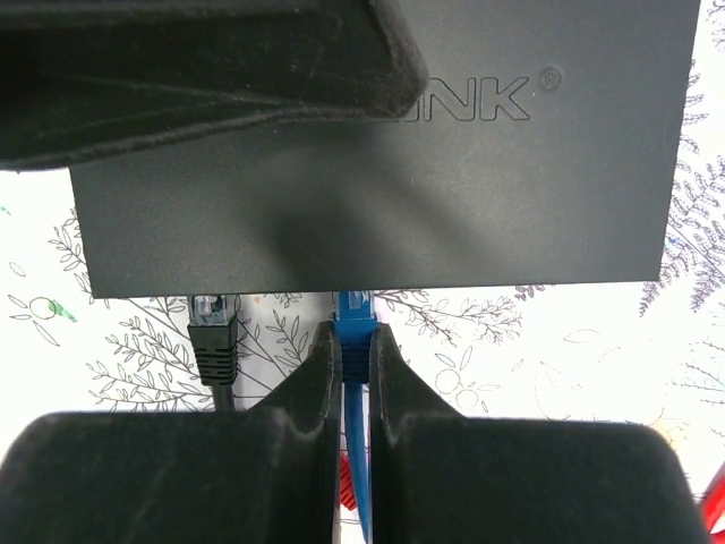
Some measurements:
Q1. Depth estimate for the surface at (612,212), please. A rough figure will do.
A1. 5 in.

Q2. The surface at (120,256) and the surface at (526,98): distance? A rough figure will do.
A2. 4 in.

Q3. Check: the surface at (376,161) nearer than 2 in to camera? Answer yes or no.
A3. No.

Q4. Distance of the surface at (657,339) relative to the surface at (264,99)? A rough figure will do.
A4. 6 in.

